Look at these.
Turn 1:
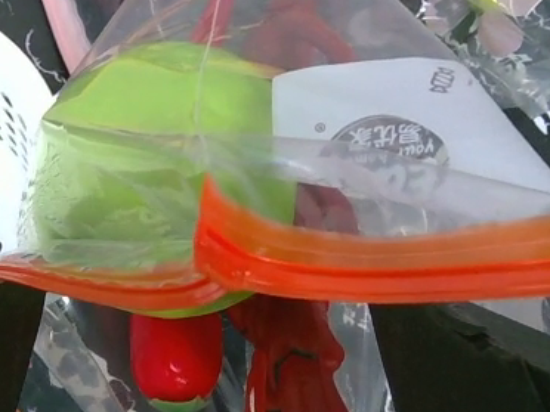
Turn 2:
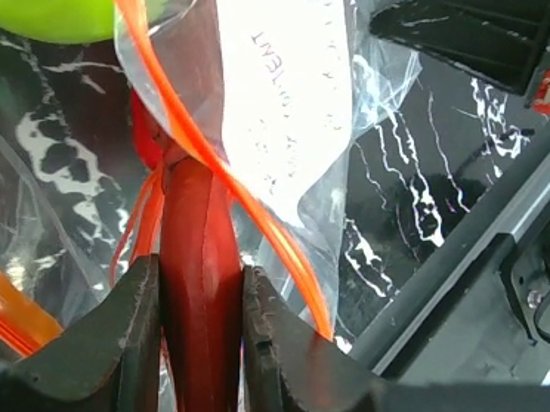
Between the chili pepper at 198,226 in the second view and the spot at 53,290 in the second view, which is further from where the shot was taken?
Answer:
the spot at 53,290 in the second view
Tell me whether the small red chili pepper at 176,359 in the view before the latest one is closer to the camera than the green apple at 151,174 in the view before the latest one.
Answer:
no
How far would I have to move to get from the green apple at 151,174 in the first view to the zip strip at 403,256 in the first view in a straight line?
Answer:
5.6 centimeters
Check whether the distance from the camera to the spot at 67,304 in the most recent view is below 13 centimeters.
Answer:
no
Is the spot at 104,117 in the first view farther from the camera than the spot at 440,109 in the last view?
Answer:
no
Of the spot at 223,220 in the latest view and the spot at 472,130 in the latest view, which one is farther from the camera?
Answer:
the spot at 472,130 in the latest view
